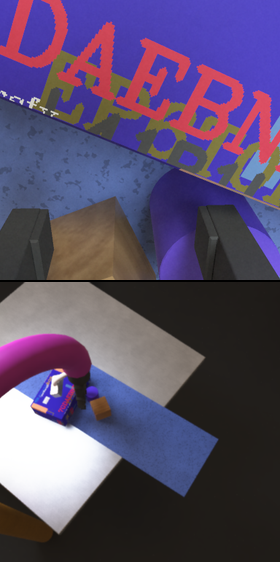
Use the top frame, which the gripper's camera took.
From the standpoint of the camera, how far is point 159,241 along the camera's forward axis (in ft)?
0.393

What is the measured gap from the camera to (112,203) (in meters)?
0.147

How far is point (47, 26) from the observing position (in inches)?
2.58

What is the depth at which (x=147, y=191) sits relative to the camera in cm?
15.3

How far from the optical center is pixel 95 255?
0.389ft

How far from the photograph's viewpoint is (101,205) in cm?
15.0

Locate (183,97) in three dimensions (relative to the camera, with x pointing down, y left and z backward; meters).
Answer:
(-0.009, -0.009, -0.072)

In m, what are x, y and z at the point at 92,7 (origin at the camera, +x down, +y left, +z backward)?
(-0.025, 0.009, -0.065)

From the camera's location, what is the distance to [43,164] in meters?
0.145

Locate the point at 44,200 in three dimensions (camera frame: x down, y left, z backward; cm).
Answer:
(2.8, 4.4, -15.2)

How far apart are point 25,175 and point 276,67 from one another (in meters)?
0.115

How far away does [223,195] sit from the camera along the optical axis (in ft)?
0.403

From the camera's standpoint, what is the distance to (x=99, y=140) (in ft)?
0.468
